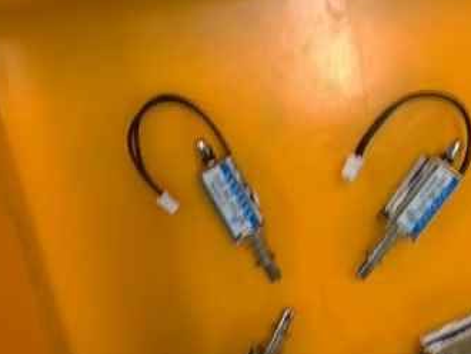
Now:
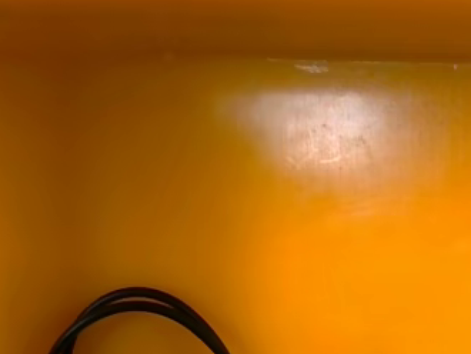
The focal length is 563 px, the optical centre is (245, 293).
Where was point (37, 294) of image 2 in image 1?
[120, 107]
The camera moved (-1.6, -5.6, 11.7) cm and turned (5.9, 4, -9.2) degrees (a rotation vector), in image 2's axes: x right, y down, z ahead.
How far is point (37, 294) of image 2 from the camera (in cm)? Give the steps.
Same point in image 1: (120, 107)
Lens distortion: small
Without the rotation = (120, 107) rotated by (-5.9, -4, 9.2) degrees = (109, 147)
Shift in y = 147 − 294 = -147 px
Pixels from centre = 147 − 293 = -146 px
Depth = (focal length × move down − pixels from centre × move ahead) / shift = (563 × (-5.6) − (-146) × 11.7) / (-147) = (-3152.8 − (-1708.2)) / (-147) = -1444.6 / (-147) = 9.8 cm
